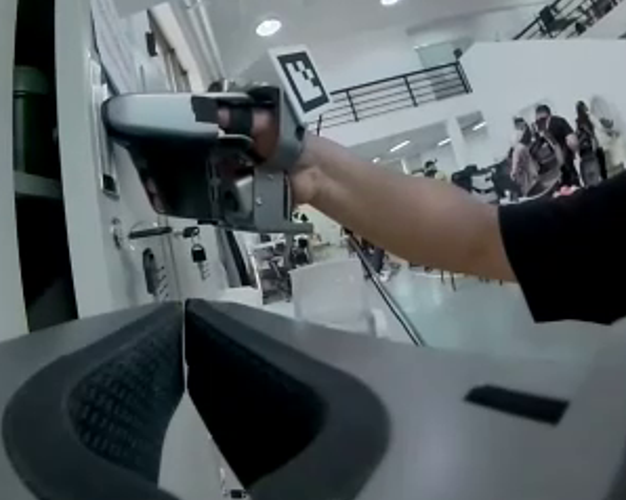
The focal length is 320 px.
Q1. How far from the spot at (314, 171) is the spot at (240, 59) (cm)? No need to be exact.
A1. 689

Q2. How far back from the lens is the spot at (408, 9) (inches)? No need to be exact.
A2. 221

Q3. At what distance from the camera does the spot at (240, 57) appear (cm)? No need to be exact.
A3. 576

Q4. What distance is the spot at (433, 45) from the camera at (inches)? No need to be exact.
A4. 257

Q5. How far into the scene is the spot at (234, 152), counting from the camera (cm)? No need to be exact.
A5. 22

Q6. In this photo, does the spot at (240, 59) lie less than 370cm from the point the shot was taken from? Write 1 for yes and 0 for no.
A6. 0

